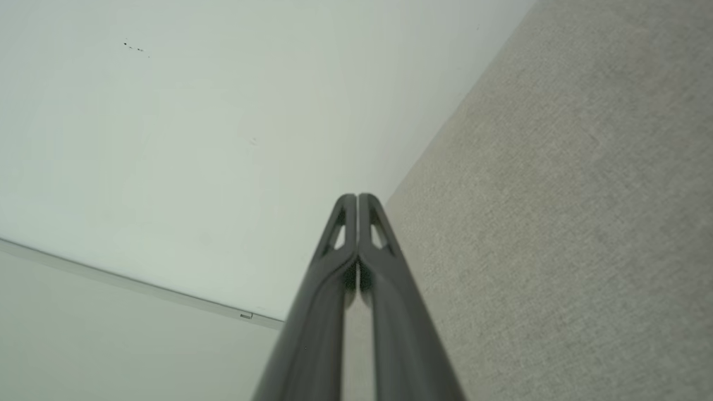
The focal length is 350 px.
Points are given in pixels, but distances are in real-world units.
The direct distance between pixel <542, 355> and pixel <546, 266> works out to 5 cm.
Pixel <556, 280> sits 20 cm from the camera.
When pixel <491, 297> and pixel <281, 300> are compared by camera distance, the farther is pixel <281, 300>.
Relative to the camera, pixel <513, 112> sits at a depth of 29 cm.
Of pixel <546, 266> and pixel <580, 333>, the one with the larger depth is pixel <546, 266>.
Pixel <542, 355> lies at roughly 19 cm from the camera.
